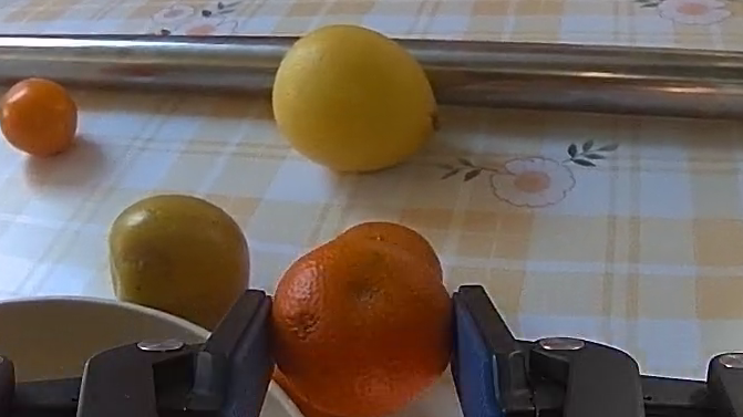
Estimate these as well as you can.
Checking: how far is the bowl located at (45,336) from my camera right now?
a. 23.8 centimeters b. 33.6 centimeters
a.
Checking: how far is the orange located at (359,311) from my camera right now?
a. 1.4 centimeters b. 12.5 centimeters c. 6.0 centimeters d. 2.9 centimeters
b.
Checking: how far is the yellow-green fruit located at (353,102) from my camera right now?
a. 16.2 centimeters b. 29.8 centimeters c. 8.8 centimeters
b.
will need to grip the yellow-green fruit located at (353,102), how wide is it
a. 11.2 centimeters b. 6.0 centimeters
b.
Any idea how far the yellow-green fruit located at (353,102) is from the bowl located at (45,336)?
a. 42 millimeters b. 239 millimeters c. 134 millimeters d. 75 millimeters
c.
